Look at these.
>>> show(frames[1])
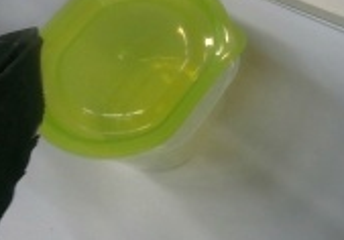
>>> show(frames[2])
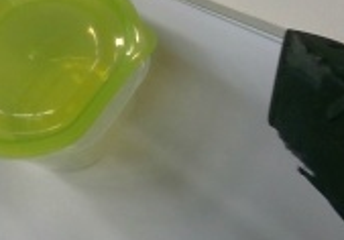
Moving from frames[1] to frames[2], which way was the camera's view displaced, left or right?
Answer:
right
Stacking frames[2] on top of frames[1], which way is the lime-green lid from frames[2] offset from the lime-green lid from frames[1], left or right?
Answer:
left
